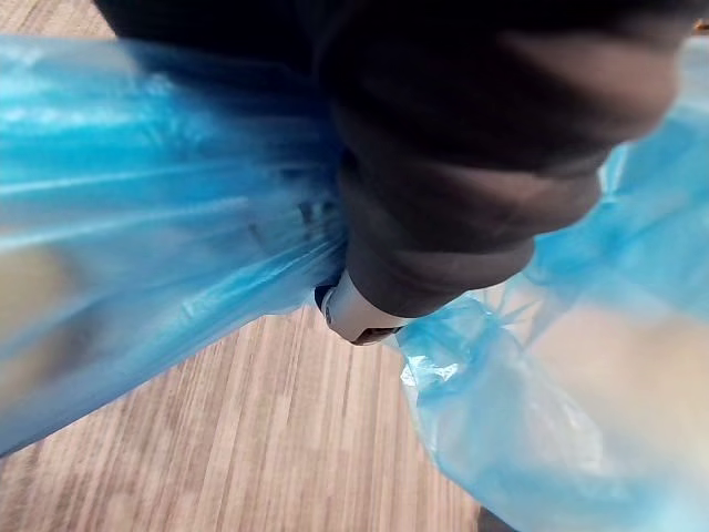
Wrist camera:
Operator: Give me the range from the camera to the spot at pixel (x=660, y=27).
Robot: 5.0 centimeters.
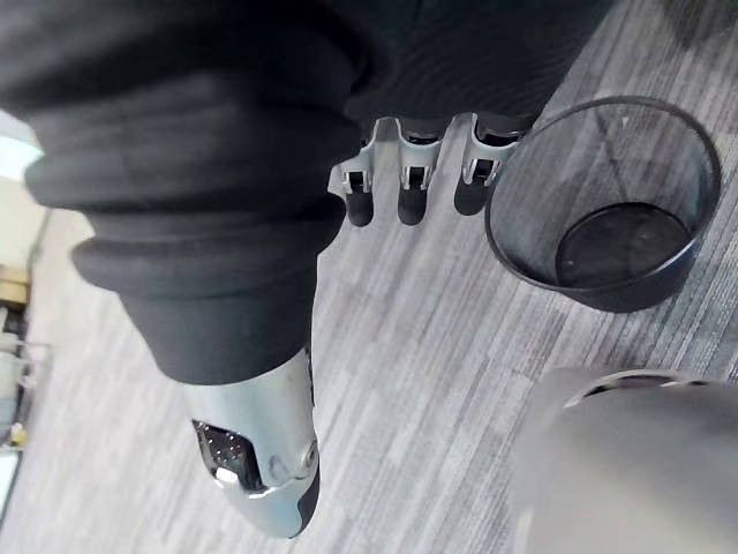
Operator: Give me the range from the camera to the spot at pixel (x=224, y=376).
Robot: 7.2 centimeters.
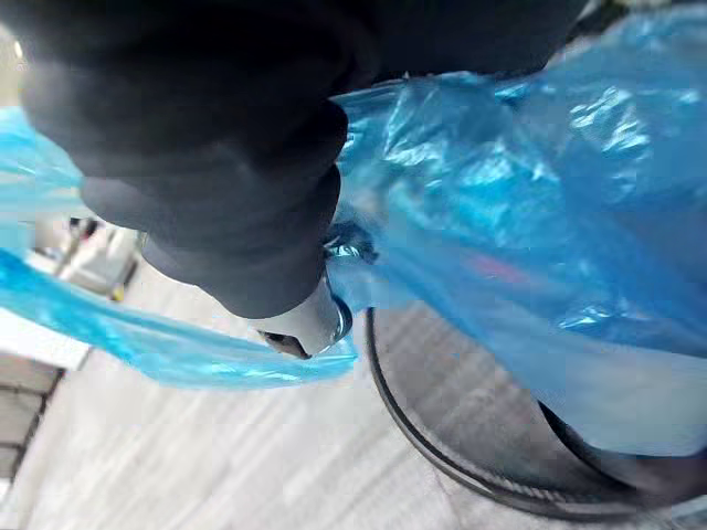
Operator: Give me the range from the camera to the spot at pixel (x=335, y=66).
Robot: 12.5 centimeters.
